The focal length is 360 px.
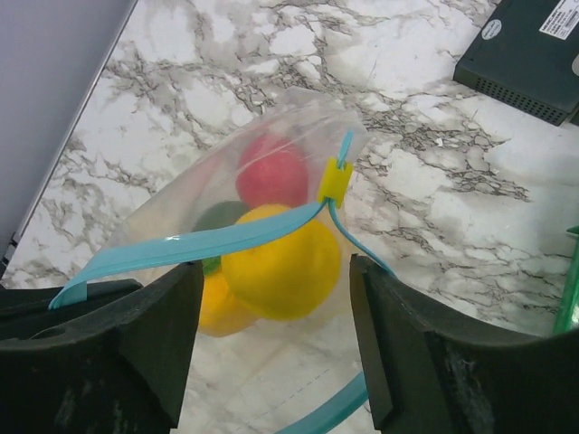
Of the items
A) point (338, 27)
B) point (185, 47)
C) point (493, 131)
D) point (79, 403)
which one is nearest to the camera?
point (79, 403)

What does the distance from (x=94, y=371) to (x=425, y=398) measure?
64mm

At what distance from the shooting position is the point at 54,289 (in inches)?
5.34

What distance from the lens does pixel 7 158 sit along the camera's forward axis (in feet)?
1.636

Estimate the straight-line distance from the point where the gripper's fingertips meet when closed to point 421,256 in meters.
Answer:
0.213

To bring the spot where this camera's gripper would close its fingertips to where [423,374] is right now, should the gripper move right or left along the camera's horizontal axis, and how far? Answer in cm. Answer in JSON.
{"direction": "right", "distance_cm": 3.2}

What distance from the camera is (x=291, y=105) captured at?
0.389 m

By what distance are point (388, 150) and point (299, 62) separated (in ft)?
0.481

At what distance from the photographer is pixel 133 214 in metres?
0.432

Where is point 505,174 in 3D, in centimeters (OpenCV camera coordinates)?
(18.8, -3.9, 31.0)

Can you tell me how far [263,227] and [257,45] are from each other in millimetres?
364

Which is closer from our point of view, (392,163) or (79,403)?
(79,403)

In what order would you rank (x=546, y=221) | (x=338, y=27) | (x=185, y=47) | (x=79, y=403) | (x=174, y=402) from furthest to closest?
1. (x=185, y=47)
2. (x=338, y=27)
3. (x=546, y=221)
4. (x=174, y=402)
5. (x=79, y=403)

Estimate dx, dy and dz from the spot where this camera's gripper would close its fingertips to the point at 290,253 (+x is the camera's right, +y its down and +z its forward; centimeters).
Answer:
(0.5, 0.1, 6.7)

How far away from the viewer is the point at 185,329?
0.121 meters

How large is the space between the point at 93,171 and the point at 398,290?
0.488 metres

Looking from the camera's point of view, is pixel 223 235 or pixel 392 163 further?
pixel 392 163

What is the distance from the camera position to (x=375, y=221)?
34.1cm

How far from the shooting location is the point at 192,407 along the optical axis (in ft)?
1.226

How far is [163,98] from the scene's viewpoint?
0.455 metres

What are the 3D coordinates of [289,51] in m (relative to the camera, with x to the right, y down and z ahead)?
(-0.004, -0.193, 0.404)

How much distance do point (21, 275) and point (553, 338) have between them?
24.15 inches

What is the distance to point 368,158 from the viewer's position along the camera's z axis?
353 mm

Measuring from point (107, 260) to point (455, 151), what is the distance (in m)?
0.306

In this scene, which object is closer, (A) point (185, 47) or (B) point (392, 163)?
(B) point (392, 163)

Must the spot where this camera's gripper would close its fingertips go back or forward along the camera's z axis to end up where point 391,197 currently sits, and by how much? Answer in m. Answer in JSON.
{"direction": "forward", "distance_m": 0.191}

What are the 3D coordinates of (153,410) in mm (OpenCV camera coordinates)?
(-37, 51, 93)
